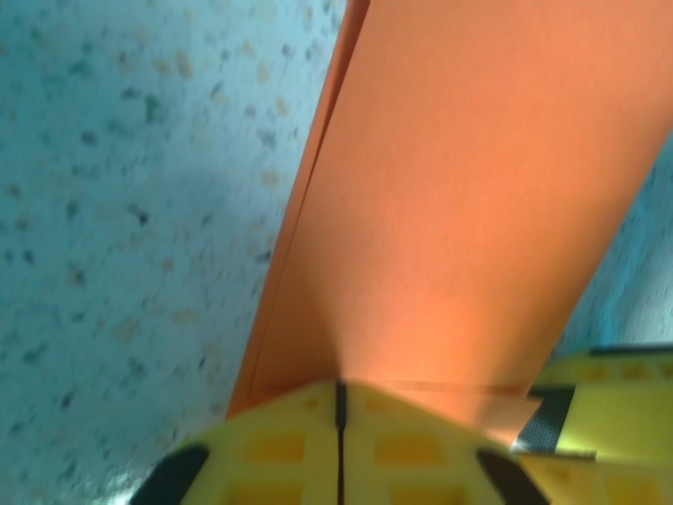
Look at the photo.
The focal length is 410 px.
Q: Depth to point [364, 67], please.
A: Roughly 6.9 centimetres from the viewpoint.
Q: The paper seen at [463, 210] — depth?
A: Roughly 9.2 centimetres.
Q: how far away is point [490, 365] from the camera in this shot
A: It's 12.1 centimetres away.
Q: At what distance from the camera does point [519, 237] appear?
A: About 10.6 centimetres.
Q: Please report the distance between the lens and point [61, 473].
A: Roughly 6.8 centimetres from the viewpoint.
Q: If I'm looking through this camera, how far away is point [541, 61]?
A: I'd say 8.9 centimetres.
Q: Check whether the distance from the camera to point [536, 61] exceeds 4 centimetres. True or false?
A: true
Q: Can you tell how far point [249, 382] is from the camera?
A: Roughly 8.1 centimetres.
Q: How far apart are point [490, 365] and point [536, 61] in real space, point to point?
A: Straight line: 8.2 centimetres.
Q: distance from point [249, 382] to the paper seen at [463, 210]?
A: About 5.9 centimetres.
